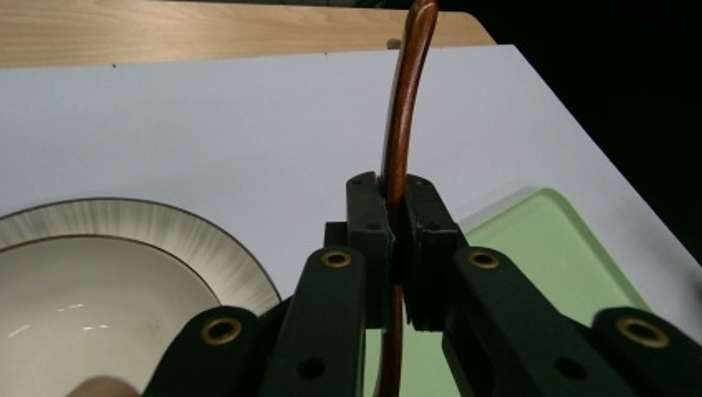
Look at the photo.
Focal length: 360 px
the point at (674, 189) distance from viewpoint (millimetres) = 609
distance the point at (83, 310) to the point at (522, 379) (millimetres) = 192
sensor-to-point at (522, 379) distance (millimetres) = 49
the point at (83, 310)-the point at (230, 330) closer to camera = point at (230, 330)
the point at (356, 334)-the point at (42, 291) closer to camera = point at (356, 334)
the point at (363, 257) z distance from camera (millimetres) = 75
